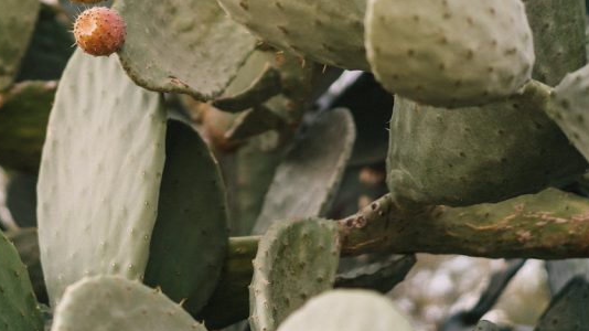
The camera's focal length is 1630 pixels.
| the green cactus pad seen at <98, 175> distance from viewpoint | 1.67 m |
